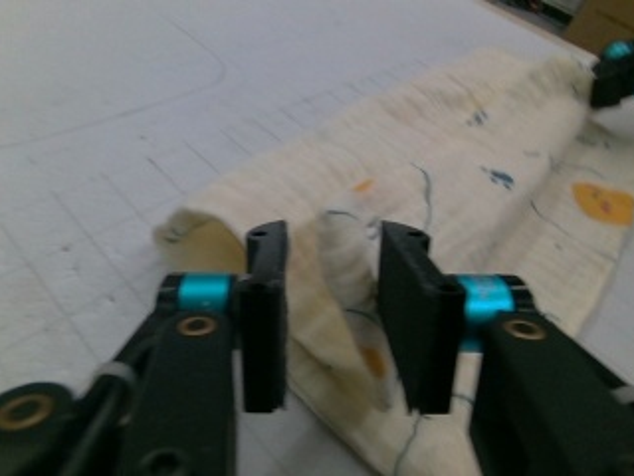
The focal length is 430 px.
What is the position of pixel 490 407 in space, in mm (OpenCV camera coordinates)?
(27, 26, 68)

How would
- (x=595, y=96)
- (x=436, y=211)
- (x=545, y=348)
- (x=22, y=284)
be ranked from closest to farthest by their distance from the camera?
(x=545, y=348)
(x=22, y=284)
(x=436, y=211)
(x=595, y=96)

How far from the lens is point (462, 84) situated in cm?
25.7

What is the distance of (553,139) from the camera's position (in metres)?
0.234

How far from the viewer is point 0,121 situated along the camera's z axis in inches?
6.65

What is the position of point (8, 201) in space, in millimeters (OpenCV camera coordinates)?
(-109, -13, 145)

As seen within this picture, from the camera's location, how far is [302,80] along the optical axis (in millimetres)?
253

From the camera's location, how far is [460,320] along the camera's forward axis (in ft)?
0.245

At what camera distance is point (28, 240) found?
137 millimetres

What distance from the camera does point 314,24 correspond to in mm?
311

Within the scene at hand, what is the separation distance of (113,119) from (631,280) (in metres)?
0.248

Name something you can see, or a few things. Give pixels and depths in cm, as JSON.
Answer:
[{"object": "cloth", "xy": [484, 187], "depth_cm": 18.4}]

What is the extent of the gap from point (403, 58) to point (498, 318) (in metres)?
0.280

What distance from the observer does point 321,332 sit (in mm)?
116

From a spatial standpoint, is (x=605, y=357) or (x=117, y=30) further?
(x=117, y=30)

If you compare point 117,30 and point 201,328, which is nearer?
point 201,328

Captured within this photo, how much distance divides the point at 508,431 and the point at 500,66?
0.904 ft

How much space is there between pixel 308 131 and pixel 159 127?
71mm
